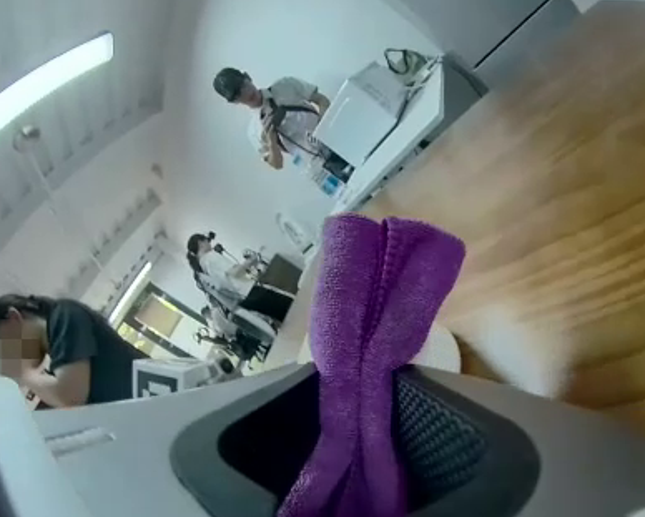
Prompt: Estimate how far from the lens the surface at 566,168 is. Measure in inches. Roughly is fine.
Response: 6 in.

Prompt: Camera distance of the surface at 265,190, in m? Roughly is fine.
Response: 2.70 m.

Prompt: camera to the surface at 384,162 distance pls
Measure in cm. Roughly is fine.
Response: 70 cm.

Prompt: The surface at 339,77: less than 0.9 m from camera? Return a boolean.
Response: False

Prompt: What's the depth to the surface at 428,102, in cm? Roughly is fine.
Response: 67 cm.

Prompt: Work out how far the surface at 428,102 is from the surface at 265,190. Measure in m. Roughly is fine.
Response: 2.26 m.

